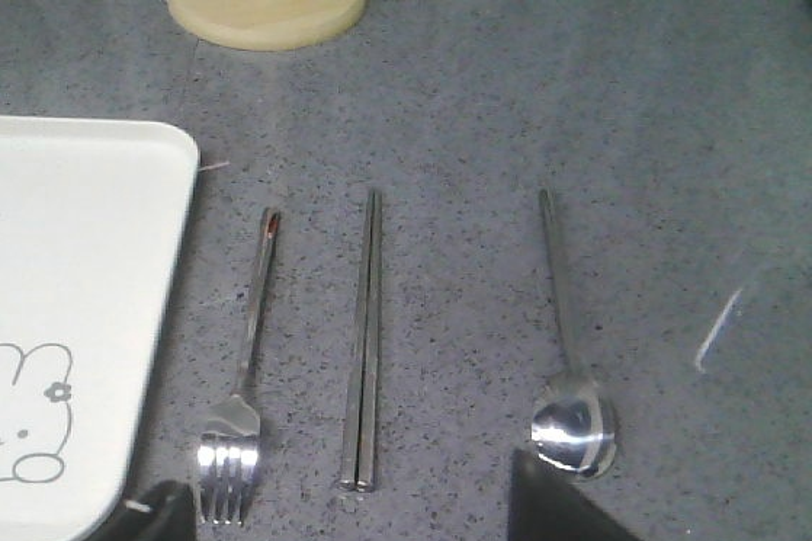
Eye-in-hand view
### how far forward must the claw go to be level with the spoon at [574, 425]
18.5 centimeters

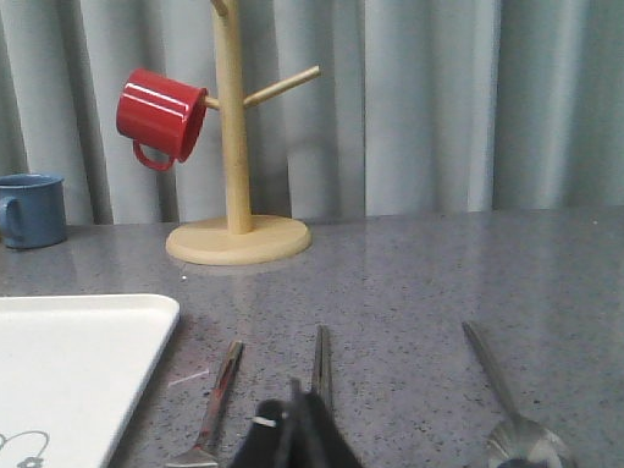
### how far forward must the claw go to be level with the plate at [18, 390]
20.9 centimeters

